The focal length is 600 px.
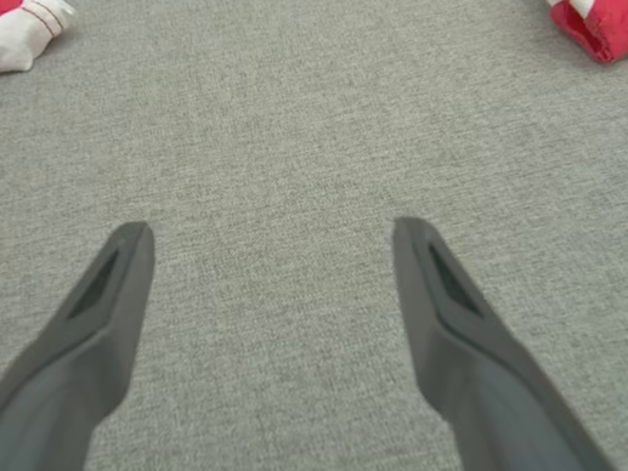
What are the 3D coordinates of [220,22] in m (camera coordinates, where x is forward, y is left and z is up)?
(0.262, 0.042, 0.096)

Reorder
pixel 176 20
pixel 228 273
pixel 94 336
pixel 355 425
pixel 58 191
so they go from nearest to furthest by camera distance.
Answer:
pixel 94 336 < pixel 355 425 < pixel 228 273 < pixel 58 191 < pixel 176 20

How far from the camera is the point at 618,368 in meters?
0.162

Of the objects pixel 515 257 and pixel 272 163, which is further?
pixel 272 163

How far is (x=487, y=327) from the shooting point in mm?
85

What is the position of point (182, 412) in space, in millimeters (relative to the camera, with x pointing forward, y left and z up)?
(155, 34, -45)

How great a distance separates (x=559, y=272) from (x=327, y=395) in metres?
0.074

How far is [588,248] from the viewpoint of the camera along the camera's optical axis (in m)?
0.182

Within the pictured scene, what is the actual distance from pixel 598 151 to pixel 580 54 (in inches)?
2.13

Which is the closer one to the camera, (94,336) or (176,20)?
(94,336)

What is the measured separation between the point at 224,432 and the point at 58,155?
4.67 inches

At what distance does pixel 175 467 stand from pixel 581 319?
111mm

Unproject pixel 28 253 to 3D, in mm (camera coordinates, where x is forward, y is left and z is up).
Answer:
(183, 90, -6)

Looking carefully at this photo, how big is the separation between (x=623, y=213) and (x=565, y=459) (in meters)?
0.140

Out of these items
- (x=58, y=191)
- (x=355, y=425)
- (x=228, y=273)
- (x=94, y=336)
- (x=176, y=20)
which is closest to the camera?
(x=94, y=336)

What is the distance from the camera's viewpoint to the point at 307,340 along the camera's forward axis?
0.166m

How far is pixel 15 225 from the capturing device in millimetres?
190

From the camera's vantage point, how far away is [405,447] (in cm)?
15.1

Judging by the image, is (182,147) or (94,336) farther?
(182,147)

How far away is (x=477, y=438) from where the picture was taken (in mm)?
77

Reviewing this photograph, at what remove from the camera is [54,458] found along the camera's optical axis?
6.9cm

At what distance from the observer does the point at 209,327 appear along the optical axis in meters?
0.168

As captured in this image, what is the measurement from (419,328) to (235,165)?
0.126m
